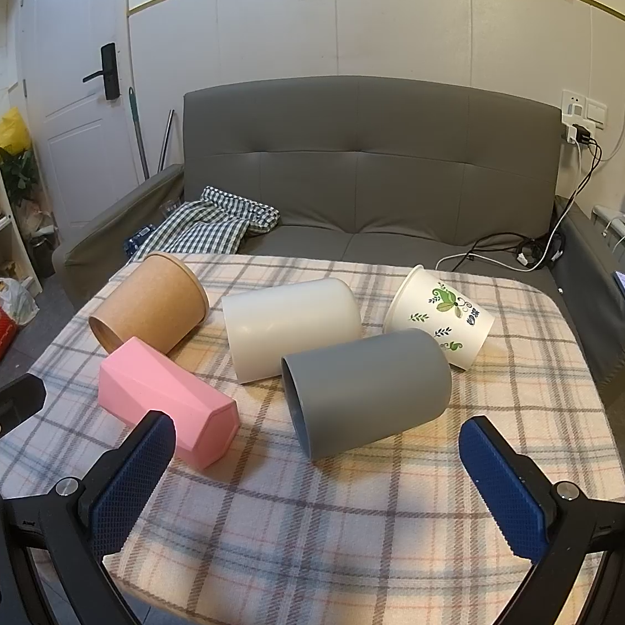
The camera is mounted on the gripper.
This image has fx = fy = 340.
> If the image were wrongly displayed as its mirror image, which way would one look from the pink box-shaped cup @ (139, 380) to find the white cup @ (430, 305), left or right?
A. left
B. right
A. left
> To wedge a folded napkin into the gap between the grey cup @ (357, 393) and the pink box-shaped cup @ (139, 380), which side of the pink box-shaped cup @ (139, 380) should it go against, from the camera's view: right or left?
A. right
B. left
A. right
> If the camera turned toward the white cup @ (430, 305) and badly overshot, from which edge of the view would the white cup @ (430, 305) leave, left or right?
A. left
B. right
A. left
